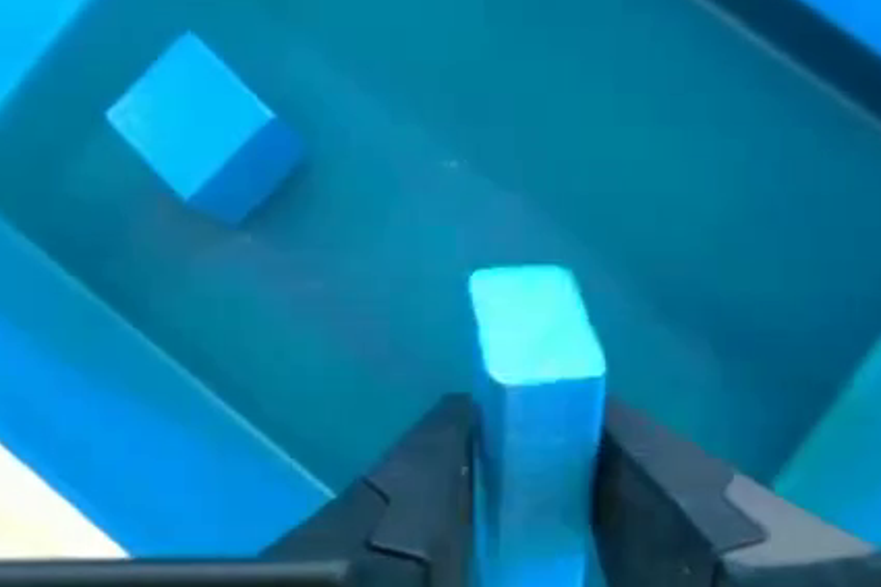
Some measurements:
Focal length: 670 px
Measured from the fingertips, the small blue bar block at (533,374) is 3.3 cm away.
